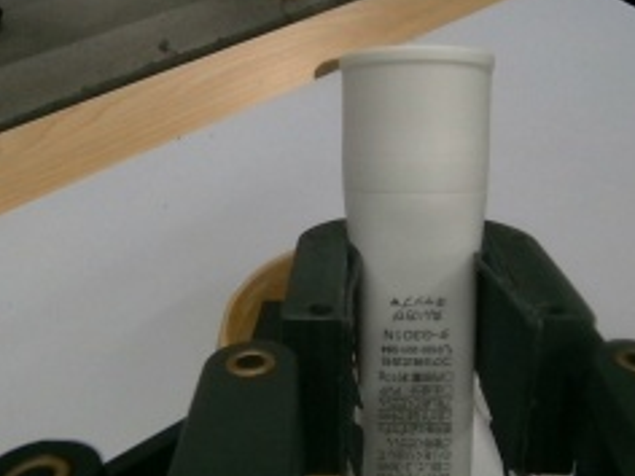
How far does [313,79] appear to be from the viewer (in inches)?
17.78

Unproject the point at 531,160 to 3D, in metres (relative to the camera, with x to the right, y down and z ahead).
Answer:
(0.137, -0.050, 0.366)

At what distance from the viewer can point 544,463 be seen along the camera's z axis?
75 millimetres

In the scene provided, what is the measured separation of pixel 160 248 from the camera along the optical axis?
0.318 metres

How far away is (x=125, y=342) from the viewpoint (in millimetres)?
282

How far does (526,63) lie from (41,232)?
0.352m

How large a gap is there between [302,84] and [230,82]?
0.055m

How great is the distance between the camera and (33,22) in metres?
1.598

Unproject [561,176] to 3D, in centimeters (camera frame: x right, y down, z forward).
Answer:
(15.3, -3.9, 35.7)

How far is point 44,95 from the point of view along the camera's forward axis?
1405mm

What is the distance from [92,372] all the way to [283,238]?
0.116m

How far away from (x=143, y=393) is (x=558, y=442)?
8.83 inches

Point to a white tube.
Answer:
(415, 305)

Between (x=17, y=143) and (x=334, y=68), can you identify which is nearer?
(x=17, y=143)

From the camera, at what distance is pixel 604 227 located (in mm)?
330

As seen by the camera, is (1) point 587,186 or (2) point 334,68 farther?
(2) point 334,68

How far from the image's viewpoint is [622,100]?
40.6cm

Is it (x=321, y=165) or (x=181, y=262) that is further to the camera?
(x=321, y=165)
